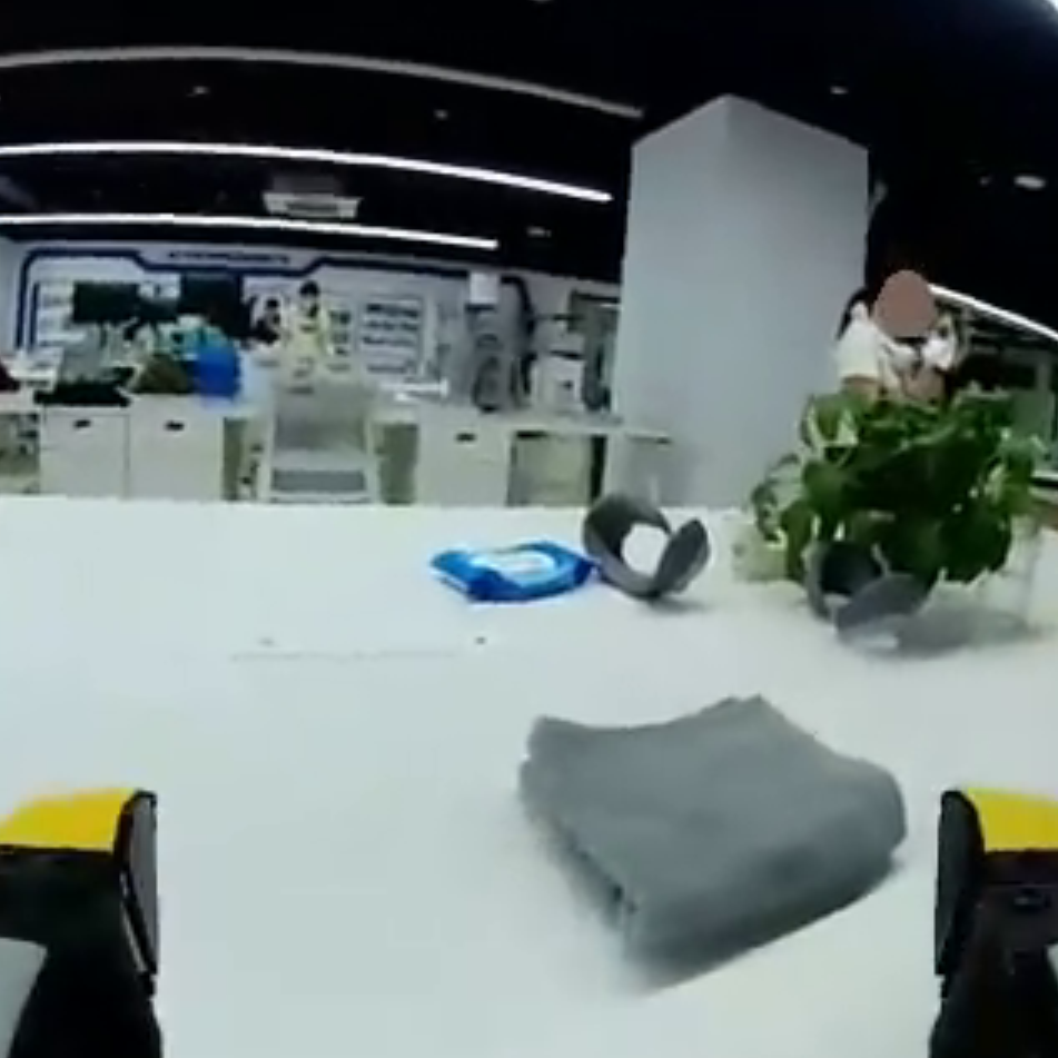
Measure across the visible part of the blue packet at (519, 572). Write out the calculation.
Physical size ~ 18.6 cm
Edge pixels: (443, 579), (593, 566)
Size in the image = sqrt((593 - 443)**2 + (579 - 566)**2) = 151 px
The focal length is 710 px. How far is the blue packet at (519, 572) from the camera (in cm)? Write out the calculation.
Depth = focal length * physical size / size in the image = 710 * 18.6 / 151 = 87.5 cm
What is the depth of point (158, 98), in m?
3.80
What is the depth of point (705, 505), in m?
3.46
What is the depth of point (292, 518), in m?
1.04
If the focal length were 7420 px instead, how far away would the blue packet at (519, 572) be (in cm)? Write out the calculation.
Depth = focal length * physical size / size in the image = 7420 * 18.6 / 151 = 914.0 cm
